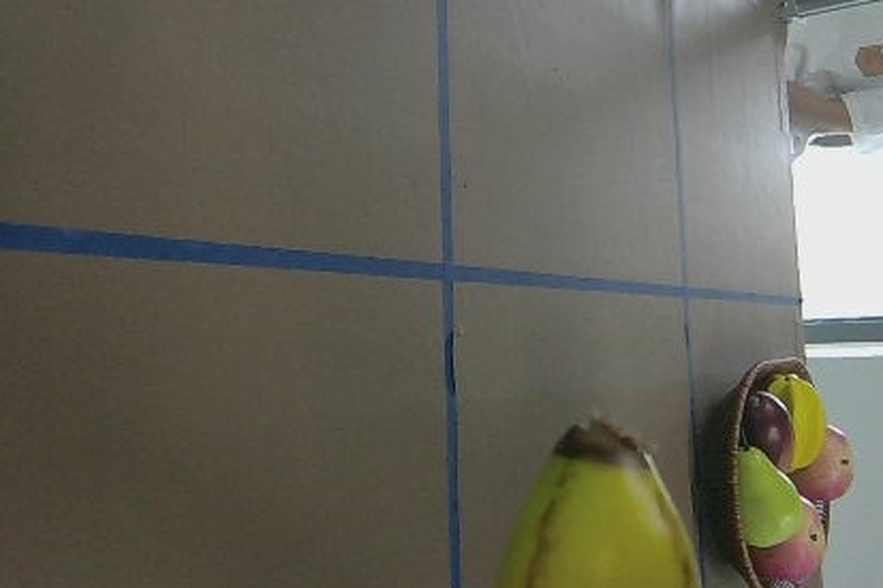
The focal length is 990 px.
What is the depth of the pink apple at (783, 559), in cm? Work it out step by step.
Actual size ≈ 7.9 cm
Edge pixels: (762, 579), (822, 524)
Size in the image = √((822 - 762)² + (579 - 524)²) = 81 px
Distance from the camera = focal length × actual size / size in the image = 990 × 7.9 / 81 = 96.6 cm
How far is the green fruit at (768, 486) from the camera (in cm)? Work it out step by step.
Actual size ≈ 7.9 cm
Edge pixels: (764, 453), (775, 544)
Size in the image = √((775 - 764)² + (544 - 453)²) = 92 px
Distance from the camera = focal length × actual size / size in the image = 990 × 7.9 / 92 = 85.0 cm
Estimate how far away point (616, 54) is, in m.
0.863
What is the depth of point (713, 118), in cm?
105.2
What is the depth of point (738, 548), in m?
0.900
